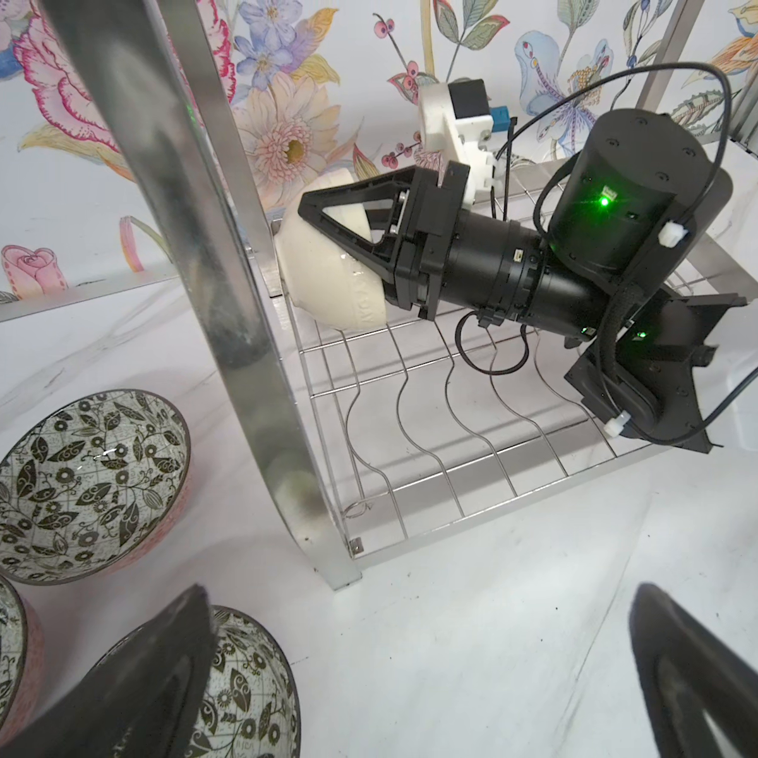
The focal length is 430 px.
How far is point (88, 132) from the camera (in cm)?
36.7
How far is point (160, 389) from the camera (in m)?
0.364
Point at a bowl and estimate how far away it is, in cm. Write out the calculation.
Pixel: (85, 496)
Edge pixels: (63, 407), (106, 568)
Size in pixels = sqrt((106 - 63)^2 + (568 - 407)^2) = 167 px
True size ≈ 10.5 cm
Depth = focal length * true size / size in pixels = 430 * 10.5 / 167 = 27.0 cm
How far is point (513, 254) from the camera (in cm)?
25.6
